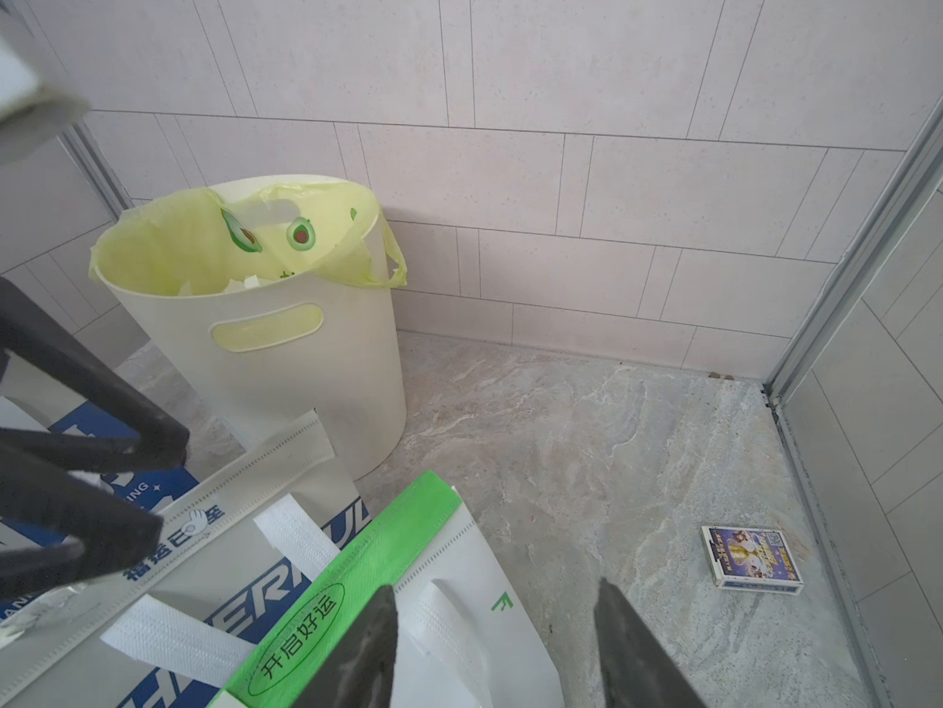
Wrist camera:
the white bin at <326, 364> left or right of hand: left
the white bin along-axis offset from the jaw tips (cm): 30.0
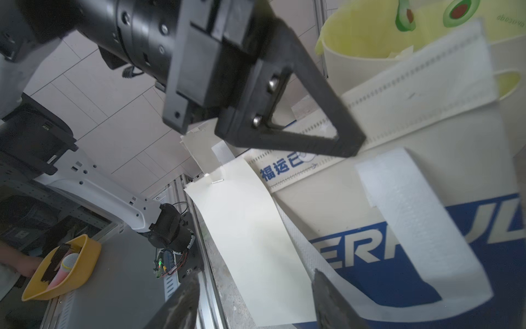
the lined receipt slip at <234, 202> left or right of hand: left
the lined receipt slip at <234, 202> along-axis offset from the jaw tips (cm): 6.7
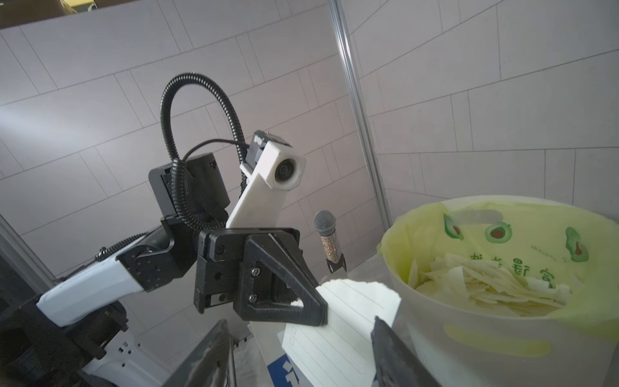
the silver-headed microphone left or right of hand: right
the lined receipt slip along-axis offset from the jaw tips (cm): 3.1
